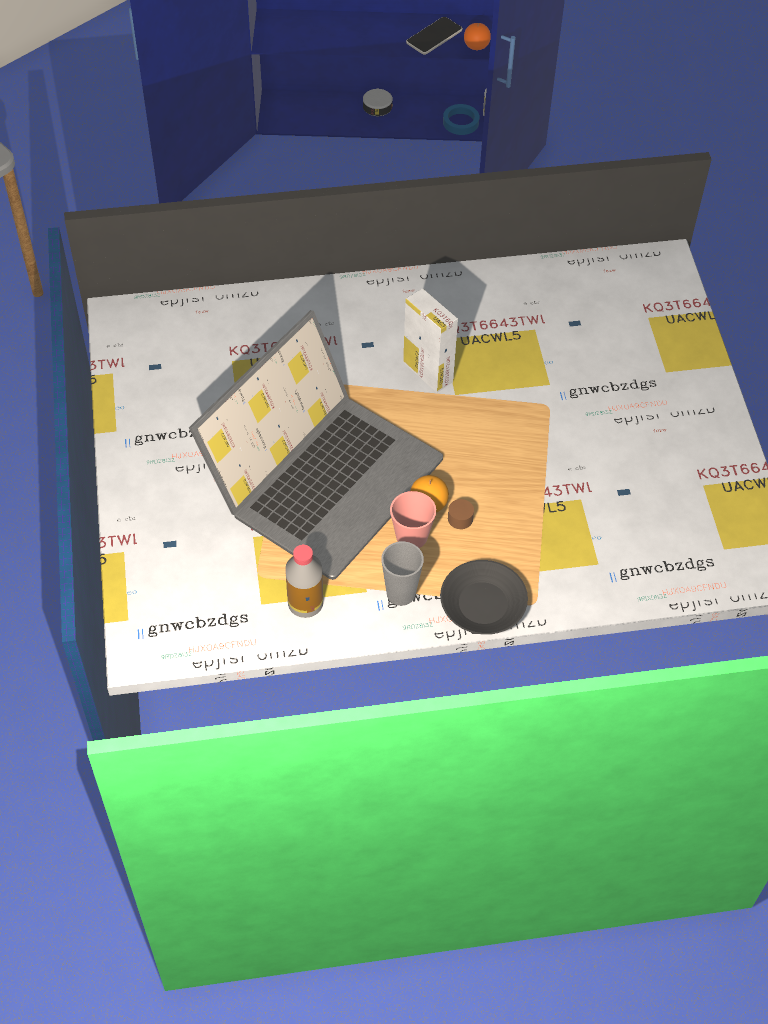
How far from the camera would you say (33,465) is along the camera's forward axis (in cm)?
369.2

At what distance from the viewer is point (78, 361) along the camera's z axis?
2822mm

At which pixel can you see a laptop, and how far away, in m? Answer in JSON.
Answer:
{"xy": [307, 453], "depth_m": 2.660}

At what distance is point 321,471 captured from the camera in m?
2.639

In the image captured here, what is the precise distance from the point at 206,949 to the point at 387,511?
89.9 cm

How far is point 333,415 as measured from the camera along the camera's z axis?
8.889 feet

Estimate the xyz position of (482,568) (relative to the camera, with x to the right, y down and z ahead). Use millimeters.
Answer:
(162, 93, 2526)

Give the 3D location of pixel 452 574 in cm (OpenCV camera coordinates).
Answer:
(11.2, 10.2, 251.2)

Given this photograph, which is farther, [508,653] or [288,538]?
[508,653]

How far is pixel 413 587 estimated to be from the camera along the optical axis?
2.460 meters

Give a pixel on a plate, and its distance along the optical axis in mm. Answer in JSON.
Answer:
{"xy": [484, 597], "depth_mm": 2509}

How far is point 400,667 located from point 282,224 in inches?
42.26

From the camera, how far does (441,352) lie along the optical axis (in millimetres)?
2670

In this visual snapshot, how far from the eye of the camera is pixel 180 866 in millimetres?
2493

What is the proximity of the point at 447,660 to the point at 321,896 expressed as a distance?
2.718 feet

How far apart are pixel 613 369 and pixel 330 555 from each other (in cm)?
65.4

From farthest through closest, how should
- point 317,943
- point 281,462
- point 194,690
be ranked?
point 194,690, point 317,943, point 281,462

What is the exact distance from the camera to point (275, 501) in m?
2.602

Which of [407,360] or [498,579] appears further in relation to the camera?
[407,360]
